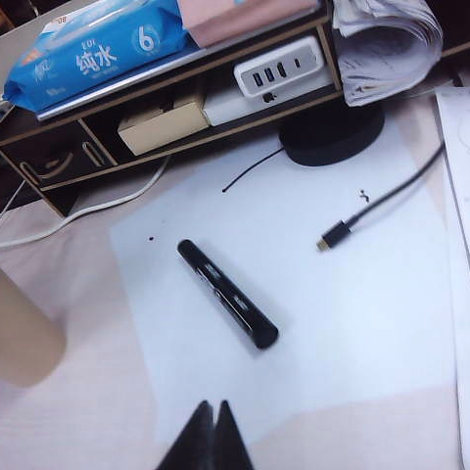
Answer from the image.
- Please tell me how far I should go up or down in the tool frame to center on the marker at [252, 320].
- 0.121 metres down
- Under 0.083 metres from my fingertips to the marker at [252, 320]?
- no
